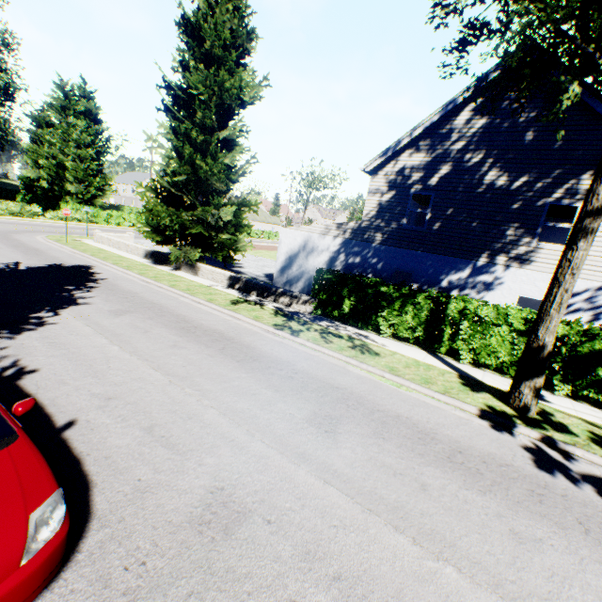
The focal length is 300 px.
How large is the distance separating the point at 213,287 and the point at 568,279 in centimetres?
1347

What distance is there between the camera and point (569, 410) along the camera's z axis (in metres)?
8.15

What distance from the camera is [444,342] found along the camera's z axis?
10961 mm

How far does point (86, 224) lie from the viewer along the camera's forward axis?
35219 millimetres

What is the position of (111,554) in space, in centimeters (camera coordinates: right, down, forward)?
(-205, 274, 326)

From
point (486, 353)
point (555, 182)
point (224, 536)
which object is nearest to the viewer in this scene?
point (224, 536)

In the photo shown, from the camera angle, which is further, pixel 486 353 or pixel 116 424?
pixel 486 353

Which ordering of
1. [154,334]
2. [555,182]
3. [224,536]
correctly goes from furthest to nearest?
1. [555,182]
2. [154,334]
3. [224,536]

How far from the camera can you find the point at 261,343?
9.51 m

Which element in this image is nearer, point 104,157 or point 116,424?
point 116,424

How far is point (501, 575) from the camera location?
3.70m

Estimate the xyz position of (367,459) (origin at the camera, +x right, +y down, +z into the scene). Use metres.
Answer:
(1.16, 2.77, 5.26)

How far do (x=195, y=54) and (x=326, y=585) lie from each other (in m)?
21.4

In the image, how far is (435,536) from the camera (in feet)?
13.3

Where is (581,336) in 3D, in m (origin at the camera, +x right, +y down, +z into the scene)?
(8.10, 1.02, 8.68)

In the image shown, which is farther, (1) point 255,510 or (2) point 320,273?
(2) point 320,273

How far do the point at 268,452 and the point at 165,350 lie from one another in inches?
175

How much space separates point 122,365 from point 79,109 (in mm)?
75988

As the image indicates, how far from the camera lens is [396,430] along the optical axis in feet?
20.4

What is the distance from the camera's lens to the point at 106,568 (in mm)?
3129

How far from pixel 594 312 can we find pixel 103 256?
2409 centimetres

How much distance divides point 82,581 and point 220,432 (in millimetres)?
2507

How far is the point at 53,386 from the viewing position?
5844 millimetres
